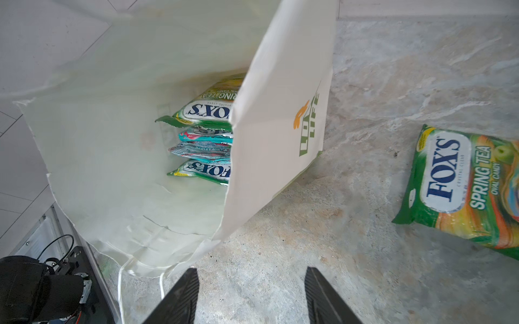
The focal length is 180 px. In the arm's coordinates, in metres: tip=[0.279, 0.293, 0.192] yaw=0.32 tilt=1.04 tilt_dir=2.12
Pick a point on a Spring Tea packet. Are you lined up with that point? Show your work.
Spring Tea packet: at (462, 191)
Going straight down, the gripper lands at: (295, 284)
Offset right in the image ≈ 0.188 m
Offset up in the image ≈ 0.077 m
Image right, in the arm's axes = (cos(yaw), sin(yaw)) = (cos(0.32), sin(0.32)) = (0.949, 0.315)
Image up, in the arm's axes = (-sin(yaw), cos(yaw)) = (-0.315, 0.949)
Move = offset right * image right + offset up * image up = 0.188 * (0.949, 0.315) + 0.077 * (-0.315, 0.949) = (0.154, 0.132) m
Target = tip + move = (0.279, 0.293) + (0.154, 0.132) = (0.433, 0.425) m
Distance to move = sqrt(0.154^2 + 0.132^2) = 0.203 m
Lined up (within 0.02 m)? 0.203 >= 0.02, so no
